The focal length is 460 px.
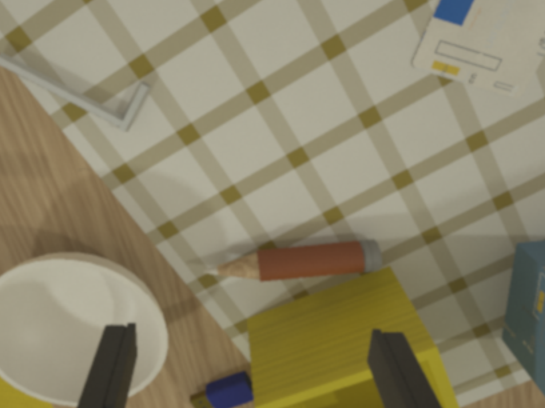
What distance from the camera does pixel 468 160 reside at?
0.233 meters

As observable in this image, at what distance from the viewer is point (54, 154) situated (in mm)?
207

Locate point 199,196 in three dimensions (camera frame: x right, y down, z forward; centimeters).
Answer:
(-3.6, -0.4, 22.6)

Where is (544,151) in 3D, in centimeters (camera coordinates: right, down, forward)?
(12.7, -2.6, 23.5)

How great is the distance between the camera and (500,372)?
305mm

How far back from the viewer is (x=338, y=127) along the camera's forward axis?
0.712 feet

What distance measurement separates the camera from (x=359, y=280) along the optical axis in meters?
0.257

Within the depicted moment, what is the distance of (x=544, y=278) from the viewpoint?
240mm

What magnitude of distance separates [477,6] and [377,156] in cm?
7.5

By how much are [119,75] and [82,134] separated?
34mm

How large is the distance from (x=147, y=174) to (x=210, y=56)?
0.064m

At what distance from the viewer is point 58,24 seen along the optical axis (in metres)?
0.180

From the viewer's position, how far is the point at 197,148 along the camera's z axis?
214 mm
